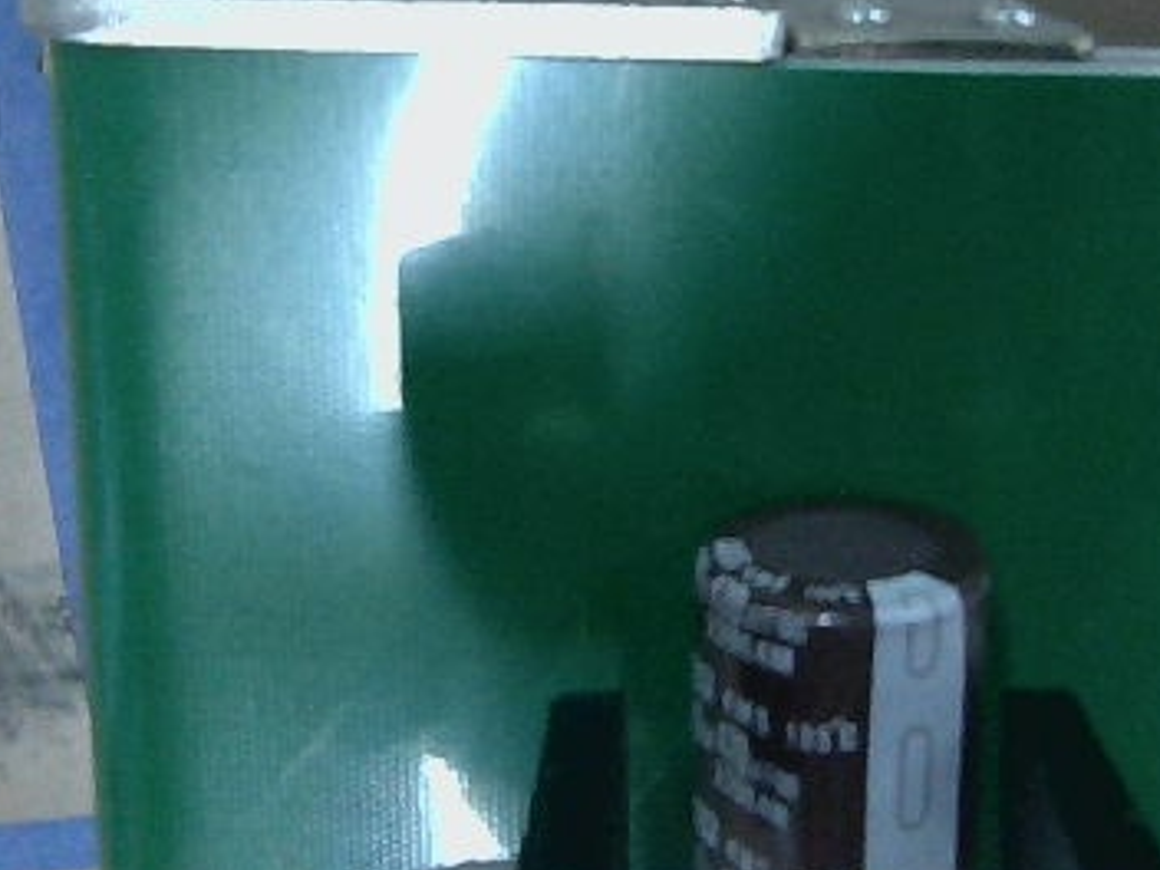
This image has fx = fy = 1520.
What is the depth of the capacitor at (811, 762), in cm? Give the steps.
Real size ≈ 2.8 cm
Opposite edges: (700, 762), (973, 762)
Size in the image = 973 - 700 = 273 px
Depth = focal length × real size / size in the image = 1520 × 2.8 / 273 = 15.6 cm
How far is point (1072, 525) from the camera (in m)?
0.172
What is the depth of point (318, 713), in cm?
17.5
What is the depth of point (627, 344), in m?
0.167
